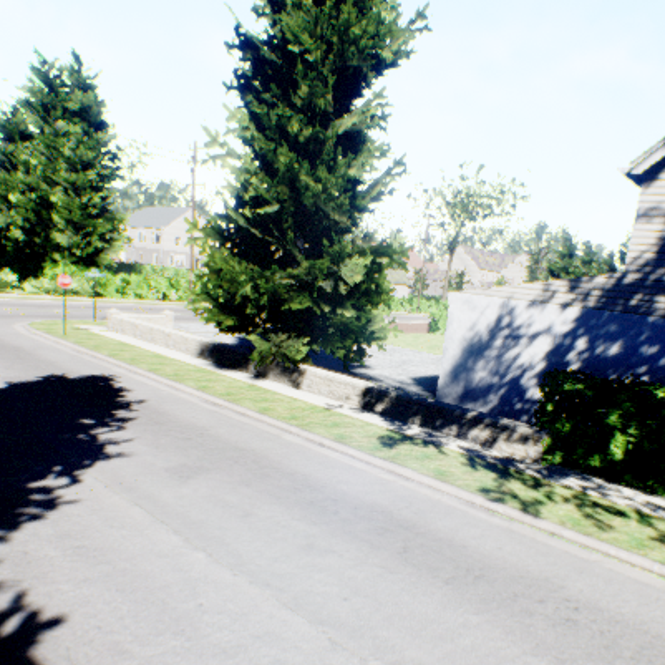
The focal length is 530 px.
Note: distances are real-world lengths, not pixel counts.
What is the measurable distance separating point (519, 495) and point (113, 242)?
235 feet

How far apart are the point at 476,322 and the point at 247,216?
25.6 ft

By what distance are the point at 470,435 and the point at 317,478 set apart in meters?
4.47

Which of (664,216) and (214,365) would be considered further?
(214,365)

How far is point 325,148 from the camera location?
51.0ft

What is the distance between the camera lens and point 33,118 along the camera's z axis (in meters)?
67.1

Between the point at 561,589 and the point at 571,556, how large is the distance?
1.06 metres

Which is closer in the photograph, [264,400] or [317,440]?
[317,440]

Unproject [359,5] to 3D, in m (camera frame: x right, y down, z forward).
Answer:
(0.86, -8.99, 16.26)

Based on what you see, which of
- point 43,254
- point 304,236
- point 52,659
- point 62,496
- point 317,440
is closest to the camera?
point 52,659

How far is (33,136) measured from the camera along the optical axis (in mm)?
60696

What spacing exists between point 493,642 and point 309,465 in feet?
17.9

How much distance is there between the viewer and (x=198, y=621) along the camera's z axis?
5265 mm

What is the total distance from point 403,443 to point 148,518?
5.88 m

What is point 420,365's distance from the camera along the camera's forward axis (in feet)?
79.3

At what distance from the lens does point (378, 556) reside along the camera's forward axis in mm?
6761

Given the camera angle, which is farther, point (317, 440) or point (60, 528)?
point (317, 440)

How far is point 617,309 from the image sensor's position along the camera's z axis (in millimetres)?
13121

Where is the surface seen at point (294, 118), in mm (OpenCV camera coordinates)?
(-927, -5643, 15462)

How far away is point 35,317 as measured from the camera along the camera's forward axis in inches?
1071

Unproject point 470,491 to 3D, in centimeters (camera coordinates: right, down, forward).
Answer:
(248, 287, 902)

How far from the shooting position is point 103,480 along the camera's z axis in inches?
341

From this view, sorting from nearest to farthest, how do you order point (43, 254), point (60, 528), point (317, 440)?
point (60, 528)
point (317, 440)
point (43, 254)
